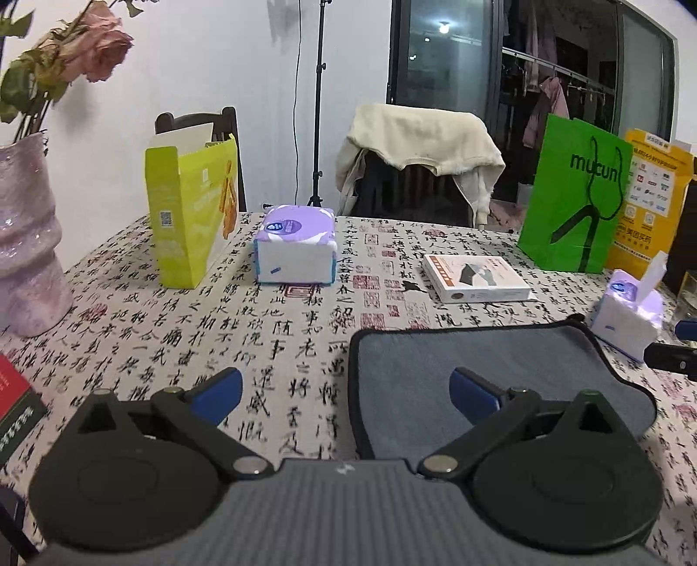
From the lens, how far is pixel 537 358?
11.23 inches

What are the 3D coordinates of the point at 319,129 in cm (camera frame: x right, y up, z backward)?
(-13.9, 81.9, -151.8)

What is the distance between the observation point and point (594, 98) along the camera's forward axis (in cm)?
195.1

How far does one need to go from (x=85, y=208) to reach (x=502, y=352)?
0.693 metres

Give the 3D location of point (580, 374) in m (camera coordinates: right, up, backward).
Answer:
(0.241, -0.087, -0.263)

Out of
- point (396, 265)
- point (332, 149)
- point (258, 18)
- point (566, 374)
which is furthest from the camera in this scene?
point (332, 149)

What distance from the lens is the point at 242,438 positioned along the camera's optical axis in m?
0.218

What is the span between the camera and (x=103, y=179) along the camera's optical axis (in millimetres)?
482

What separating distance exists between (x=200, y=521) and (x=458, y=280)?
398 millimetres

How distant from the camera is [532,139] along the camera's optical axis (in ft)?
7.831

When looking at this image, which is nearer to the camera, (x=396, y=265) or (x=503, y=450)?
(x=503, y=450)

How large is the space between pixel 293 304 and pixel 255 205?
3.657 ft

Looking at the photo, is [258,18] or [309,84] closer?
[258,18]

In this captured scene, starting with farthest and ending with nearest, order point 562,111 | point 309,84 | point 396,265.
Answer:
point 562,111, point 309,84, point 396,265

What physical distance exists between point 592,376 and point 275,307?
36.0 cm

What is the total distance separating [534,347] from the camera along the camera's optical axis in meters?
0.303

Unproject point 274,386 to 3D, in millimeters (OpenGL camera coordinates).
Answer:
(-62, -83, -266)

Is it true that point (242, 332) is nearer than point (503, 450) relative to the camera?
No

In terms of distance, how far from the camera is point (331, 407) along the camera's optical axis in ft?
0.822

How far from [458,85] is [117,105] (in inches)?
73.14

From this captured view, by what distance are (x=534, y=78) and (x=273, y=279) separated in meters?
3.184

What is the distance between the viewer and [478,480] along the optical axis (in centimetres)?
5.1

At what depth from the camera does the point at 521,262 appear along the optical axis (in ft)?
1.687
